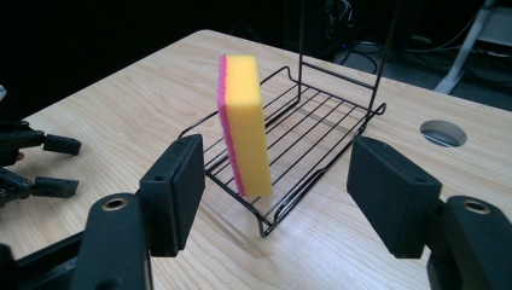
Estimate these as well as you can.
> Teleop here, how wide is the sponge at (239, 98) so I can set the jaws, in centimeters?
Roughly 2.8 cm.
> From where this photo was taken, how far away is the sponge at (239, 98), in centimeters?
Roughly 17.0 cm.
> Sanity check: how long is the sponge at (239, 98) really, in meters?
Roughly 0.121 m.
